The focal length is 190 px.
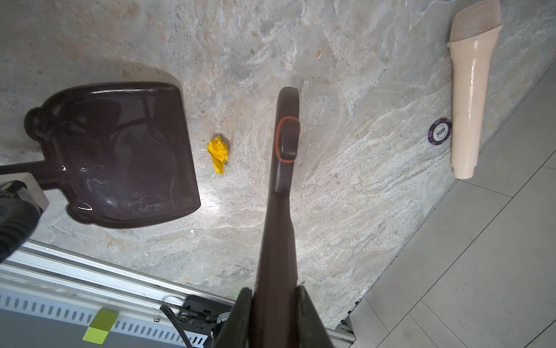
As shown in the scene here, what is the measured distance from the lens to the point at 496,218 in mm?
350

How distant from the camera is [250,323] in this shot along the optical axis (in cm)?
7.6

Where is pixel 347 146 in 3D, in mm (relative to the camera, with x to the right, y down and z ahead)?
(126, -62, 308)

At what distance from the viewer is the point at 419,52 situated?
0.909ft

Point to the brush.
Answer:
[282,180]

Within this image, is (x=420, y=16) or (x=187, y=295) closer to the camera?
(x=420, y=16)

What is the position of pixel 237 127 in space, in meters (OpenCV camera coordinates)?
(-0.043, -0.080, 0.273)

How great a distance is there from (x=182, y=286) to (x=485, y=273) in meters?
0.530

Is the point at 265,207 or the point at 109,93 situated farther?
the point at 265,207

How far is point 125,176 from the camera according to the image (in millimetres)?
247

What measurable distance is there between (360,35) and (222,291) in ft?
1.435

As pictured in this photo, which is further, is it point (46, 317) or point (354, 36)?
point (46, 317)

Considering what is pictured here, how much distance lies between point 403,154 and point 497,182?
21.1cm

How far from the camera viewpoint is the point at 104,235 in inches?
11.58

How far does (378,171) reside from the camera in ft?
1.091

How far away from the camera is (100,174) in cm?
23.5

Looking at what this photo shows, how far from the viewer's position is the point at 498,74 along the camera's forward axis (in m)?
0.306

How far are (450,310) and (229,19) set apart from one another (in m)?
0.561
